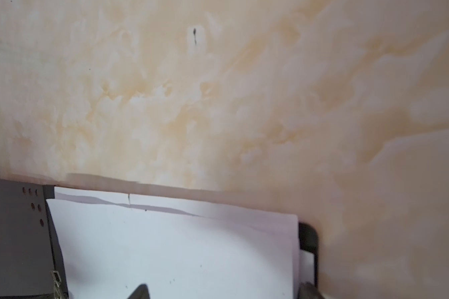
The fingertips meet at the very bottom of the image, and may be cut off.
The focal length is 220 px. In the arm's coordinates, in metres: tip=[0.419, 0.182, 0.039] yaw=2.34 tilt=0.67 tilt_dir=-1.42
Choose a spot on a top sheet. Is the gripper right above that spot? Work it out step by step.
Top sheet: at (181, 251)
Spot straight below the gripper: (247, 267)
Offset right in the picture ≈ -0.044 m
Offset up in the picture ≈ -0.002 m
Picture right, in the arm's axes = (cos(yaw), sin(yaw)) = (cos(2.34), sin(2.34)) = (-0.696, 0.718)
Picture up, in the arm's axes = (-sin(yaw), cos(yaw)) = (-0.718, -0.696)
Move = offset right * picture right + offset up * picture up = -0.044 * (-0.696, 0.718) + (-0.002) * (-0.718, -0.696) = (0.032, -0.030) m
New position = tip + move = (0.419, 0.182) + (0.032, -0.030) = (0.451, 0.152) m
Distance to move = sqrt(0.032^2 + (-0.030)^2) = 0.044 m
Lined up (within 0.02 m)? 0.044 >= 0.02, so no
